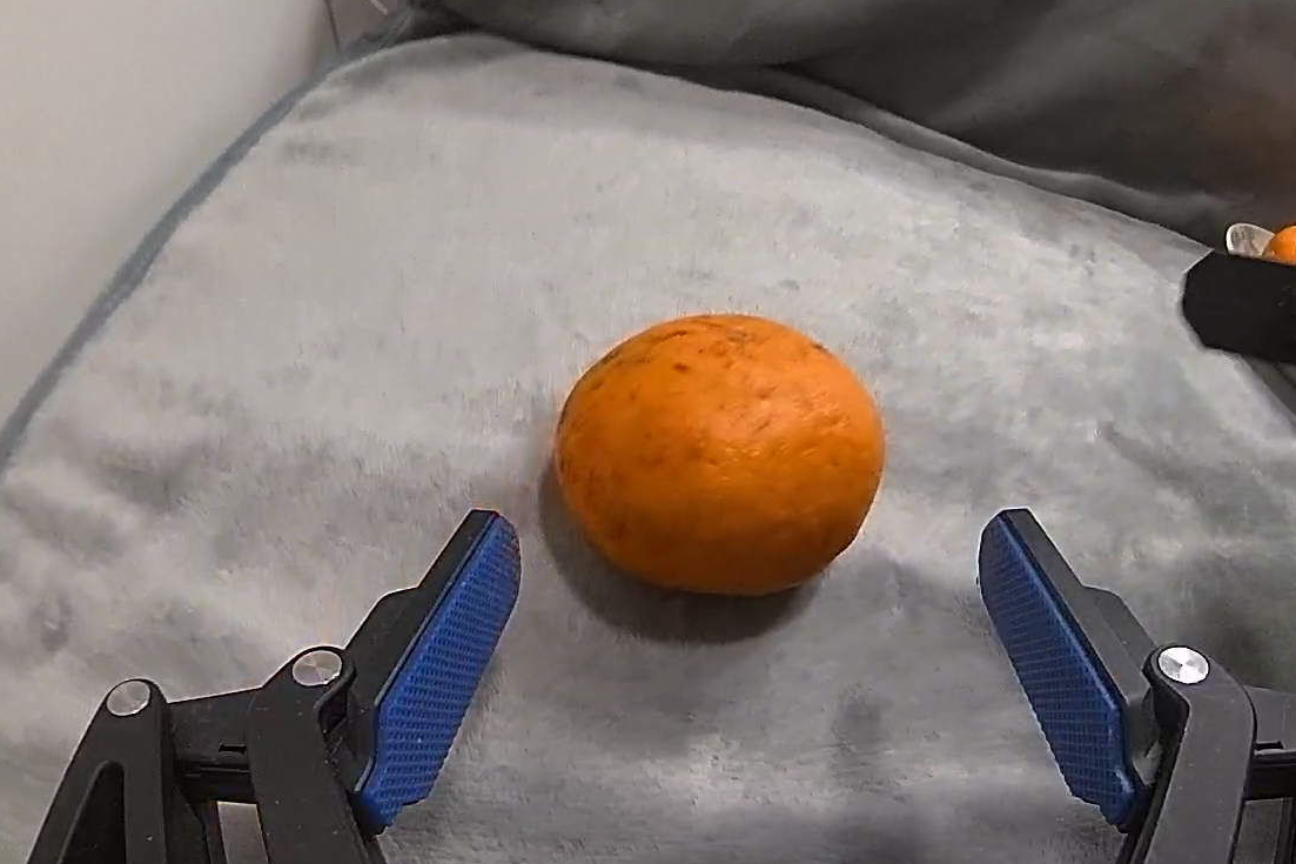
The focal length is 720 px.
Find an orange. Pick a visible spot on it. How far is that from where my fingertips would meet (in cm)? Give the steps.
Where the fingertips would meet: pixel (748, 515), depth ≈ 13.1 cm
Orange: pixel (720, 454), depth ≈ 12.6 cm
Forward = object depth - fingertip depth = 12.6 - 13.1 = -0.5 cm
Right of the fingertips ≈ -0.5 cm
Down from the fingertips ≈ -1.2 cm
Total distance = √(forward² + right² + down²) = √((-0.5)² + (-0.5)² + (-1.2)²) = 1.4 cm
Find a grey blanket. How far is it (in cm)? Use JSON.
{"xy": [295, 275], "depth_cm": 19.3}
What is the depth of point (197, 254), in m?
0.186
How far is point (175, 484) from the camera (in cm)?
13.0
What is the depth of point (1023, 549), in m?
0.103
